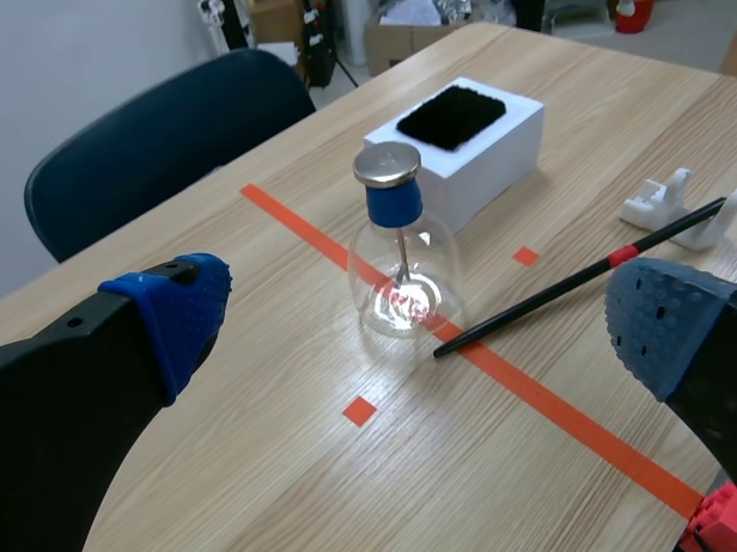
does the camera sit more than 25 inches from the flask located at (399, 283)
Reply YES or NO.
NO
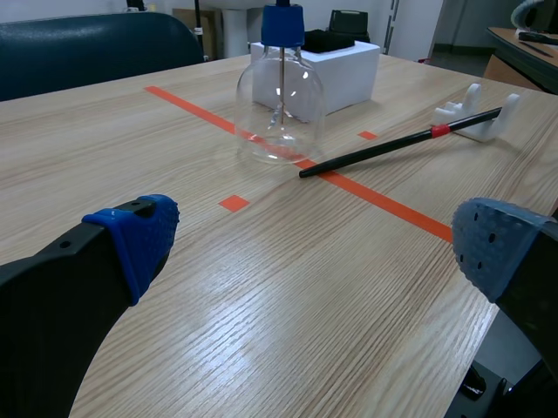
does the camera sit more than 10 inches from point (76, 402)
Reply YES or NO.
NO
